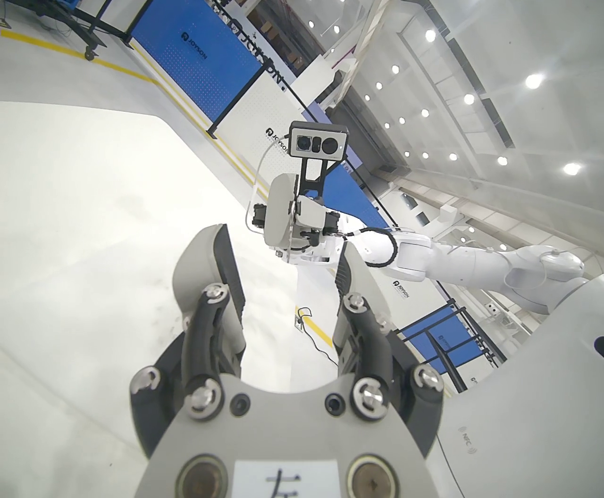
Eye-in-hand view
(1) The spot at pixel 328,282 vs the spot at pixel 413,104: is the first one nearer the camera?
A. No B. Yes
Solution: B.
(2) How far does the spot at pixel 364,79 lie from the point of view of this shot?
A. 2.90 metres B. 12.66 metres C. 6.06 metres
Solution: C.
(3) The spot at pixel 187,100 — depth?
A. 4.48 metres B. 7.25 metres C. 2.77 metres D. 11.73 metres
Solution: C.
